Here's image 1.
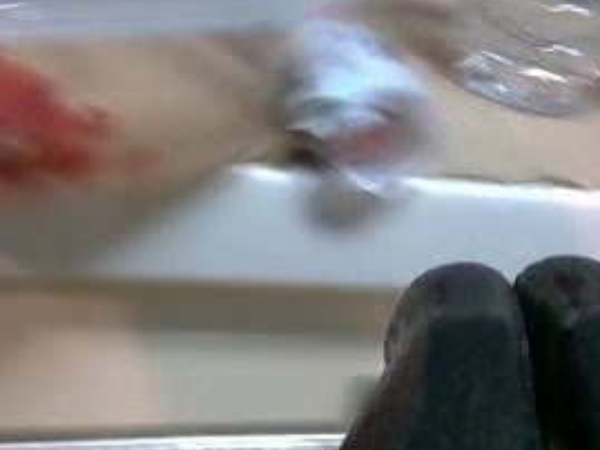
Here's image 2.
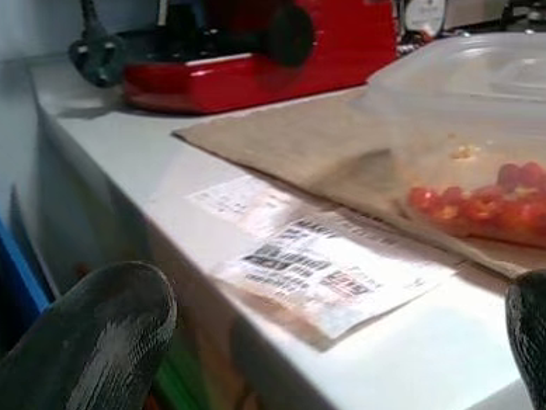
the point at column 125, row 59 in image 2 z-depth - 50.4 centimeters
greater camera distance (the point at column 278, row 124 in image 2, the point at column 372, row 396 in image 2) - The point at column 278, row 124 in image 2
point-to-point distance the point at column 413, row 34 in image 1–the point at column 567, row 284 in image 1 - 30.5 centimeters
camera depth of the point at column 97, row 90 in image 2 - 60.0 centimeters
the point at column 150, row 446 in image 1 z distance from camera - 27.6 centimeters
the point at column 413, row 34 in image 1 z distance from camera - 37.5 centimeters
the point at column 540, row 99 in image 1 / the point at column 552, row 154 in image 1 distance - 4.9 centimeters
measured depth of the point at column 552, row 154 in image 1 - 27.8 centimeters
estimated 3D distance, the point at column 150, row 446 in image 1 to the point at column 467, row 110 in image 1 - 14.7 centimeters
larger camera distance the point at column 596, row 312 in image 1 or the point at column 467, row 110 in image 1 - The point at column 467, row 110 in image 1
